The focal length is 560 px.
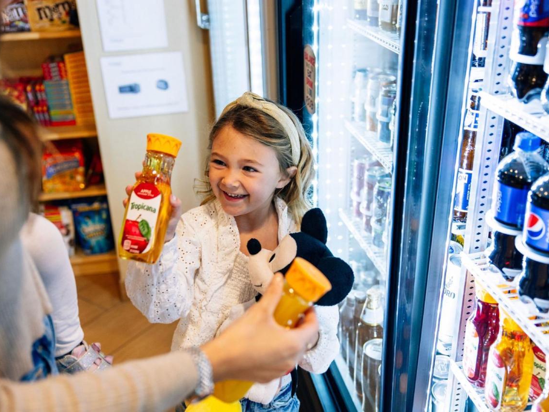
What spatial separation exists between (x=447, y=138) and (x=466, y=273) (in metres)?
0.39

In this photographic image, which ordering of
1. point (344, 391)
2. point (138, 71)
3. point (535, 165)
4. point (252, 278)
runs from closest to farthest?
point (535, 165) < point (252, 278) < point (344, 391) < point (138, 71)

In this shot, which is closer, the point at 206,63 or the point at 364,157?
the point at 364,157

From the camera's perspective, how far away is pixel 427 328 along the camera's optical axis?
1.41m

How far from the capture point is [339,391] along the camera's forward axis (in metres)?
2.11

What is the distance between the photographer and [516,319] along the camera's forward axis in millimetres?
1117

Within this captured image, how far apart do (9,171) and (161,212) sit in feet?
1.75

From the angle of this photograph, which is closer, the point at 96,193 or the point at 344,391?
the point at 344,391

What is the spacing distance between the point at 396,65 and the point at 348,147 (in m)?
0.36

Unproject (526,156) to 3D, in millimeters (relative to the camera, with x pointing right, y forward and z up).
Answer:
(512, 1142, 100)

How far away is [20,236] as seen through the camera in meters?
0.74

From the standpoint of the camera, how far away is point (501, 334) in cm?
130

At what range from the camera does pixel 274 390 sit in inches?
62.8

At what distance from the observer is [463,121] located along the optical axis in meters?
1.17

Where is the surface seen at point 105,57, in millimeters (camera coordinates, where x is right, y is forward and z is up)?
(-805, 2694, 708)

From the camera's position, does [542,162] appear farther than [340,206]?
No

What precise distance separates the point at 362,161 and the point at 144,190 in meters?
1.02

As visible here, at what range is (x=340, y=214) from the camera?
2.19 m

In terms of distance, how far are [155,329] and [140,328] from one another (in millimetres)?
85

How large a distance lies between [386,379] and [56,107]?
8.14 feet

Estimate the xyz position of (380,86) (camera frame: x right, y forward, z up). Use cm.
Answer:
(34, 181, 38)

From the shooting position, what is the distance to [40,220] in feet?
4.15

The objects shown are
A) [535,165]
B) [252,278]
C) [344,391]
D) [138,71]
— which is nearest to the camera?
[535,165]
